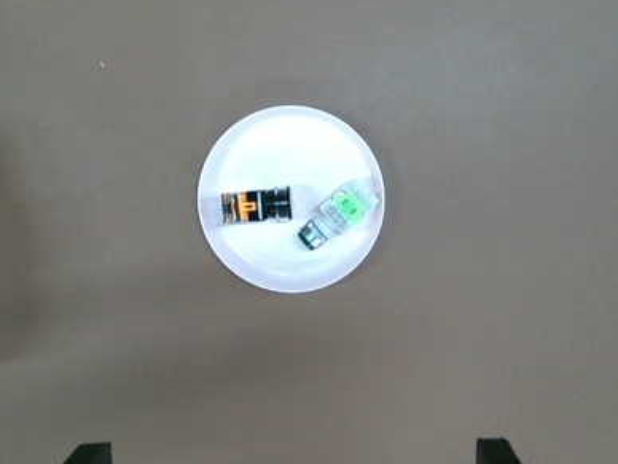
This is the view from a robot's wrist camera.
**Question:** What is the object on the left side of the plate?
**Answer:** It is a small black and orange cylindrical object.

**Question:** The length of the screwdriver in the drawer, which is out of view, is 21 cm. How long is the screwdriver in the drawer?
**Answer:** 21 cm

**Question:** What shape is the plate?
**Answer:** The plate is round.

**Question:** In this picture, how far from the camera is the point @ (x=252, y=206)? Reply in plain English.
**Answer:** The point @ (x=252, y=206) sits about 60.7 centimetres away.

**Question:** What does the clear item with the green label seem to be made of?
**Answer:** Clear plastic or glass

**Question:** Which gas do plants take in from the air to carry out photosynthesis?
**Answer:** Plants take in carbon dioxide for photosynthesis.

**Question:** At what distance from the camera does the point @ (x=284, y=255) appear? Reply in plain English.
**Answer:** 62.1 centimetres or so.

